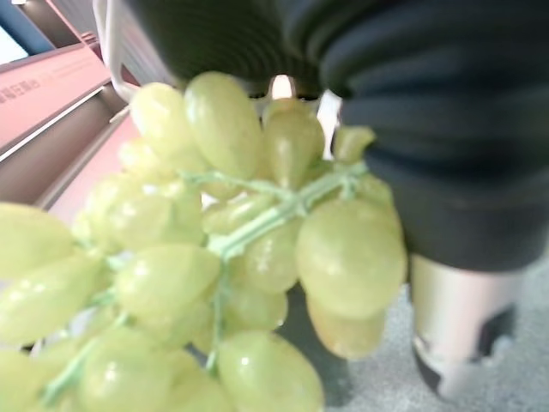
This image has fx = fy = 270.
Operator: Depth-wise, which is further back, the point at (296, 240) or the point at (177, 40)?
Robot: the point at (296, 240)
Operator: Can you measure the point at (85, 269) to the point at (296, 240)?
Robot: approximately 75 mm
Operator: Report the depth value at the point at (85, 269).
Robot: approximately 95 mm
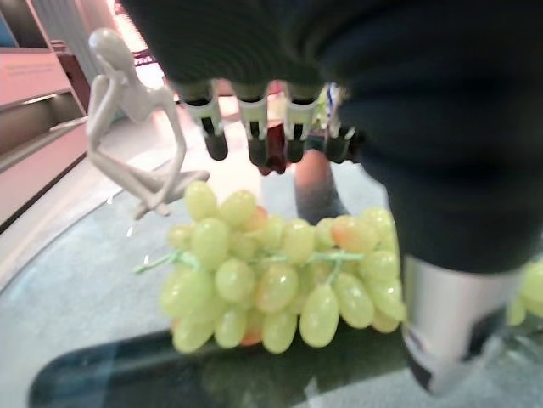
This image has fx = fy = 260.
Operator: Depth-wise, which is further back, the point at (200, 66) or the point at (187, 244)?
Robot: the point at (187, 244)
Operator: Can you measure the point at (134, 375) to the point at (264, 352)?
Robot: approximately 86 mm
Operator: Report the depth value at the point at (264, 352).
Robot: approximately 169 mm
